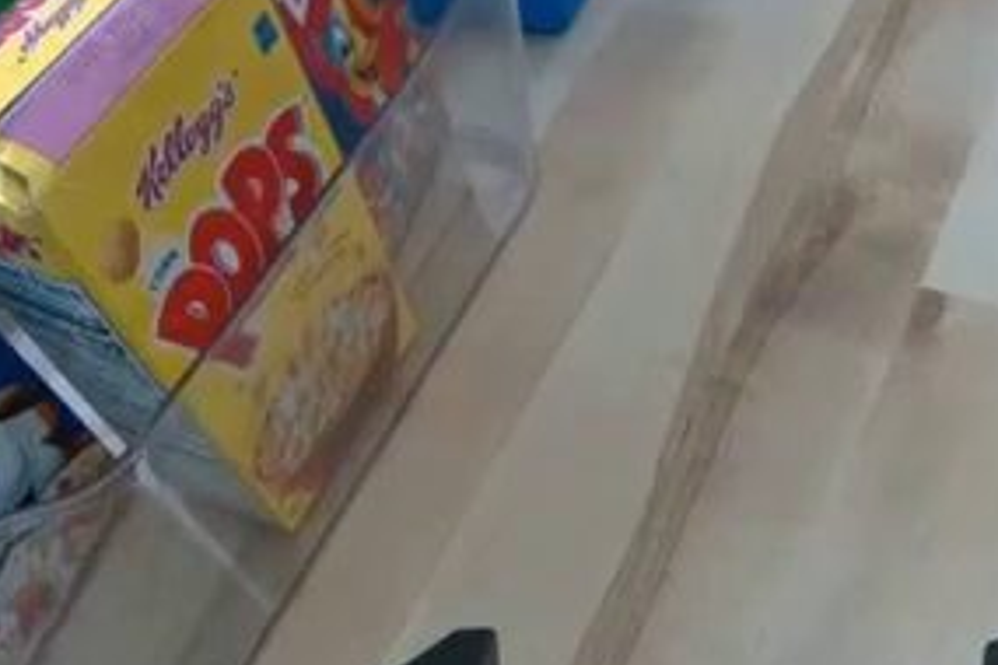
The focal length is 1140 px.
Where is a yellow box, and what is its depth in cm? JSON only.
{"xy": [113, 155], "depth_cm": 20.7}
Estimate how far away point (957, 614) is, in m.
0.265
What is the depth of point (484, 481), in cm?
30.1
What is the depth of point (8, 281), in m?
0.223
